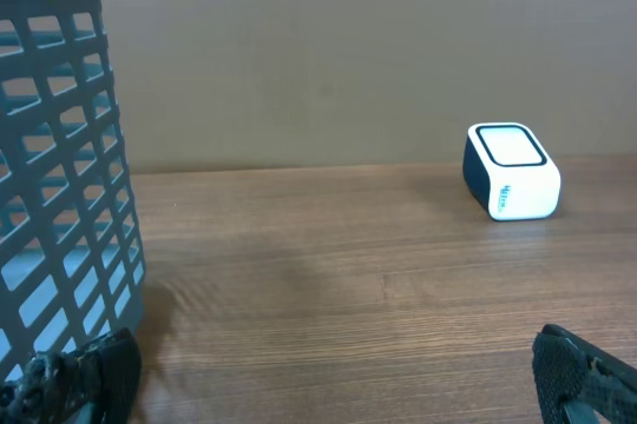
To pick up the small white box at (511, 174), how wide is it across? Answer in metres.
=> 0.116
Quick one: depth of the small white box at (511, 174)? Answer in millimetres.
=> 450
